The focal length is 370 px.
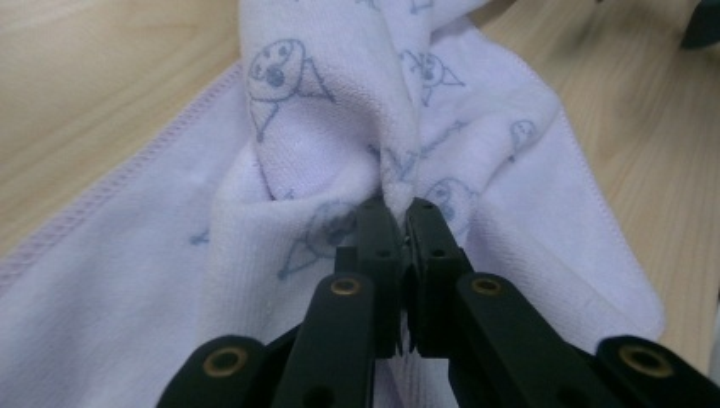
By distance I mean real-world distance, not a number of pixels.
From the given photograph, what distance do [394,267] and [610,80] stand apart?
21.1cm

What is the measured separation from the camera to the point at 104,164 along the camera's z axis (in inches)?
4.31

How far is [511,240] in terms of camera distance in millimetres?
115

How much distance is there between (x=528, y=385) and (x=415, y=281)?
0.04m

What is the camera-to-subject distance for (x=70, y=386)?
0.09 metres

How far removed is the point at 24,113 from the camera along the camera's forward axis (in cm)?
10.9

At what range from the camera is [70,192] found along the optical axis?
104 millimetres

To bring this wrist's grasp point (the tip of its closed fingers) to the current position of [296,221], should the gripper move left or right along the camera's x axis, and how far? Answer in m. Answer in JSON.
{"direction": "left", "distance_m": 0.026}

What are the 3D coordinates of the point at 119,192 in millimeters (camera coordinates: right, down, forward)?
(-70, -3, 107)

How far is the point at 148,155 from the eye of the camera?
115 mm

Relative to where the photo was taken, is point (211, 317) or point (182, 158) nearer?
point (211, 317)

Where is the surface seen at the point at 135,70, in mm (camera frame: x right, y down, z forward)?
(-77, -46, 125)

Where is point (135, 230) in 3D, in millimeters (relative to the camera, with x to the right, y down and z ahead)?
(-64, 8, 104)

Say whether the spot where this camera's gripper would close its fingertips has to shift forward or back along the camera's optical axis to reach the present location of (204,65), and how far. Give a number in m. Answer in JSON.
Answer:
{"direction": "forward", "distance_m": 0.022}

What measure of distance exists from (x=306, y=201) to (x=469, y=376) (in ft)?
0.18

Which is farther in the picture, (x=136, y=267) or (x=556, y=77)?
(x=556, y=77)

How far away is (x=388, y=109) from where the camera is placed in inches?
3.85

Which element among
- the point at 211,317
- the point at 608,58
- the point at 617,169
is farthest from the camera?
the point at 608,58

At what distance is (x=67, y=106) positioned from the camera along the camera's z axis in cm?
11.3

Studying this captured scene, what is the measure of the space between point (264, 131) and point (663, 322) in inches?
6.63

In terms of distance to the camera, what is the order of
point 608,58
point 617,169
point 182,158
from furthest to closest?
point 608,58 → point 617,169 → point 182,158

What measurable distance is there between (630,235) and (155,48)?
0.21 m

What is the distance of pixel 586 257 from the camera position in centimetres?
14.6

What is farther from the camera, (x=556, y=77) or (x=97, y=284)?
(x=556, y=77)

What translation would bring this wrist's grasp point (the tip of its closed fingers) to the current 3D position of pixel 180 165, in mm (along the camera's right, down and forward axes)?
(-67, -19, 4)

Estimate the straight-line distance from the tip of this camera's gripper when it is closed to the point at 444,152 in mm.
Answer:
37

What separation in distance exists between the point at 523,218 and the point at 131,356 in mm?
130
